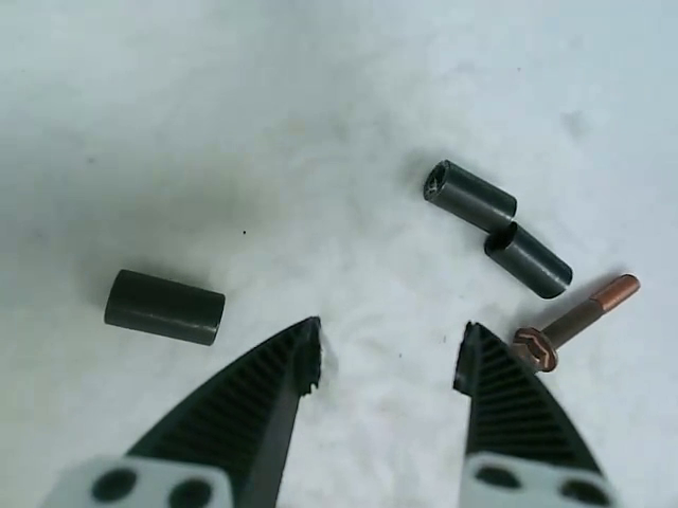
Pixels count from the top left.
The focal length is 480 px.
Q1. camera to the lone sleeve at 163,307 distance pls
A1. 14.5 cm.

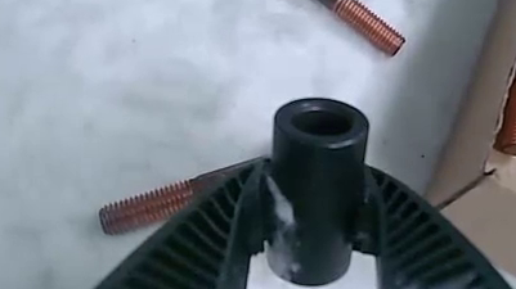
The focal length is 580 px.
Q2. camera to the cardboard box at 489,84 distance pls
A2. 19.4 cm.

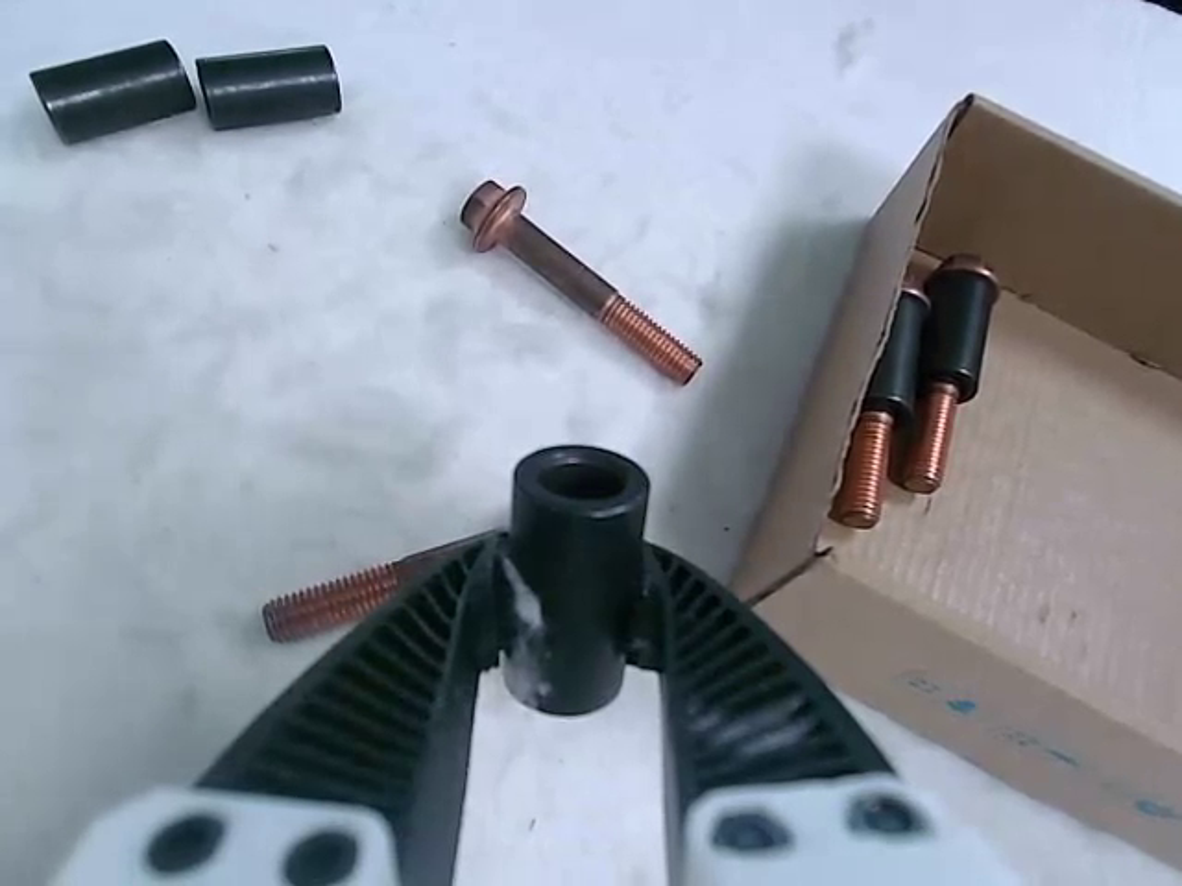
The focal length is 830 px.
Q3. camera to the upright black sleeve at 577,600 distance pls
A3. 12.0 cm.

